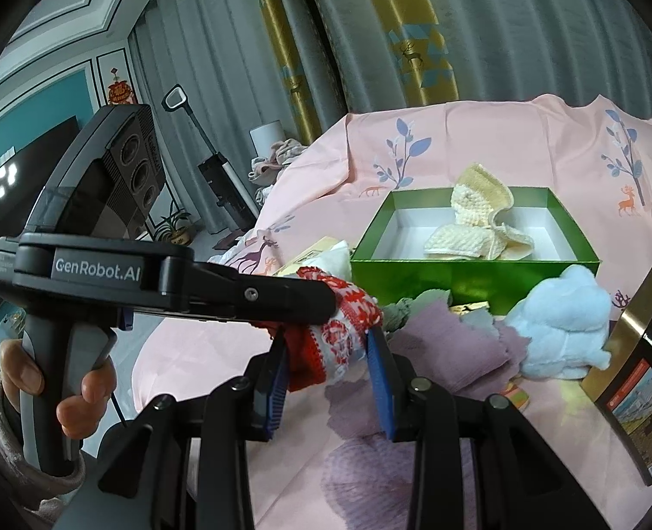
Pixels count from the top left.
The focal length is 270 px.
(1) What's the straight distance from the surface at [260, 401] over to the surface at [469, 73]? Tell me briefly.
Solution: Roughly 108.3 cm in a straight line.
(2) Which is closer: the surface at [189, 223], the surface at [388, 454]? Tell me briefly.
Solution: Going with the surface at [388, 454].
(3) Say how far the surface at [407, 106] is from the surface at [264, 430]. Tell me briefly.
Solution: 116.2 cm or so.
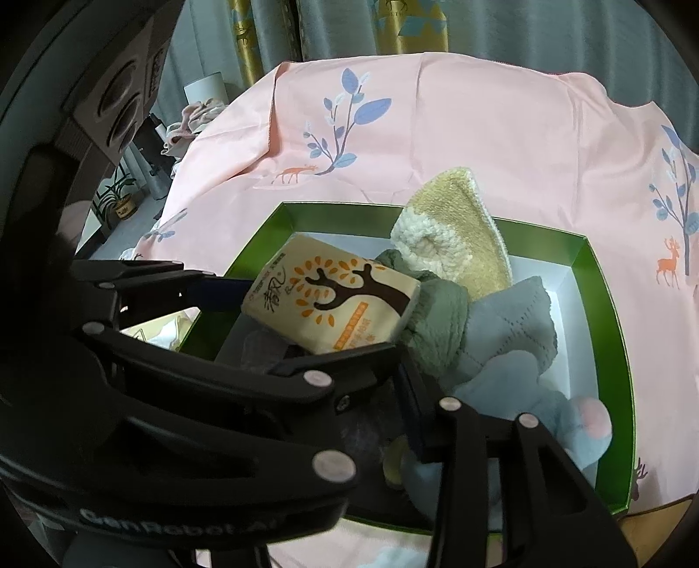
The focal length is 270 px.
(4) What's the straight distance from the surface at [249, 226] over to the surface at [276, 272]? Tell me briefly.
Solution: Roughly 22.7 cm in a straight line.
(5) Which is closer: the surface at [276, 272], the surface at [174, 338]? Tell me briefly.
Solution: Going with the surface at [276, 272].
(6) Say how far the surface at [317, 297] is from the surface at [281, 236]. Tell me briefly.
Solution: 12.6 cm or so.
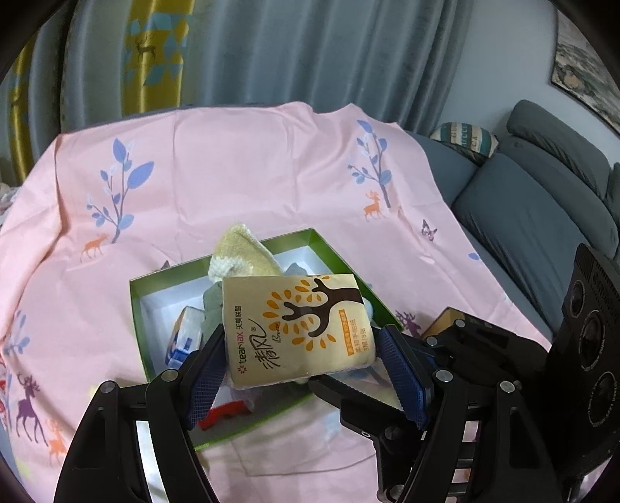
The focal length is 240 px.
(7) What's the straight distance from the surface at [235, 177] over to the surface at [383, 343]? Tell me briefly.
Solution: Roughly 42.1 cm in a straight line.
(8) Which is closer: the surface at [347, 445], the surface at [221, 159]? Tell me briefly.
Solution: Going with the surface at [347, 445].
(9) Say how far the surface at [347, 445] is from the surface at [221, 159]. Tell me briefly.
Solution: 49.5 cm or so.
